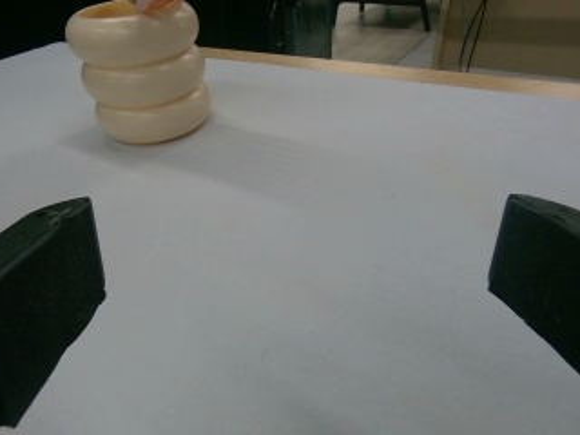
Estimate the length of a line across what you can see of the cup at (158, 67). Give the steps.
Physical span ≈ 9.7 cm
Edges: (83, 79), (203, 61)
Apparent span = sqrt((203 - 83)^2 + (79 - 61)^2) = 121 px
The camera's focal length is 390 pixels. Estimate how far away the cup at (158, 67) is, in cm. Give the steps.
Distance = focal length * physical span / apparent span = 390 * 9.7 / 121 = 31.3 cm
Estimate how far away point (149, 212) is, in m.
0.26
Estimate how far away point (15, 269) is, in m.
0.06
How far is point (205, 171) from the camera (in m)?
0.30
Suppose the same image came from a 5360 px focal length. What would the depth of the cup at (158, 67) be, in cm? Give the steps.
Distance = focal length * physical span / apparent span = 5360 * 9.7 / 121 = 429.7 cm
